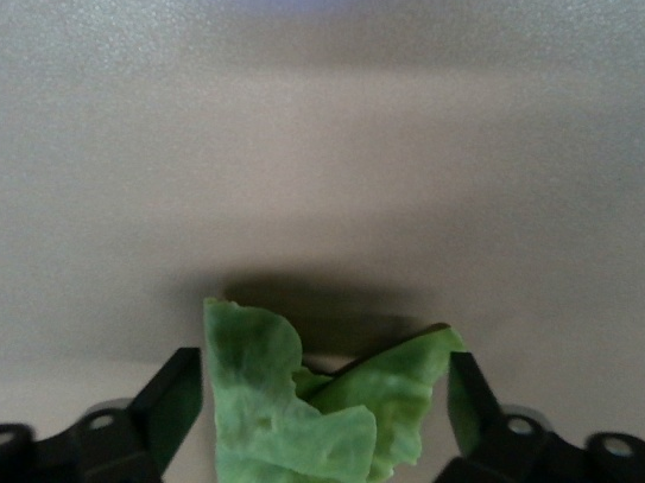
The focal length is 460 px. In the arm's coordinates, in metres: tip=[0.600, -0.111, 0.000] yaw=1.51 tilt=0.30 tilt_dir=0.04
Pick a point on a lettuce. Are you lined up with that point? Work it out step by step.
Lettuce: pixel (293, 424)
Spot straight below the gripper: (325, 377)
Error right in the image ≈ -0.009 m
Error up in the image ≈ 0.003 m
Image right, in the arm's axes = (cos(yaw), sin(yaw)) = (cos(1.51), sin(1.51)) = (0.061, 0.998)
Image up, in the arm's axes = (-sin(yaw), cos(yaw)) = (-0.998, 0.061)
Move = error right * image right + error up * image up = -0.009 * (0.061, 0.998) + 0.003 * (-0.998, 0.061) = (-0.004, -0.009) m
New position = tip + move = (0.600, -0.111) + (-0.004, -0.009) = (0.596, -0.120) m
Distance to move = sqrt((-0.004)^2 + (-0.009)^2) = 0.010 m
Lined up (within 0.02 m)? 0.010 < 0.02, so yes
